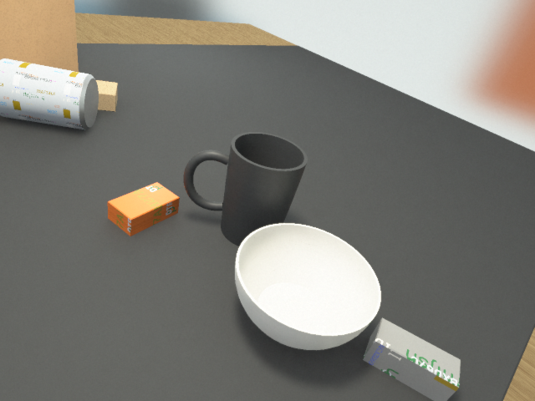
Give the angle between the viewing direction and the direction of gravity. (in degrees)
Approximately 56°
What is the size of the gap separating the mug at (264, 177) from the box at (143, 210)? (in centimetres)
Approximately 1.5 centimeters
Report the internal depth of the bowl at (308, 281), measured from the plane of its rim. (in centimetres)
Approximately 5.2 centimeters
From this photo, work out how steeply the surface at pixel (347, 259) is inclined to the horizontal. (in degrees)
Approximately 78°
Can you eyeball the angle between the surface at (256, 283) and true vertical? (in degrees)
Approximately 43°
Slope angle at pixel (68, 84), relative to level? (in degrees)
Approximately 37°
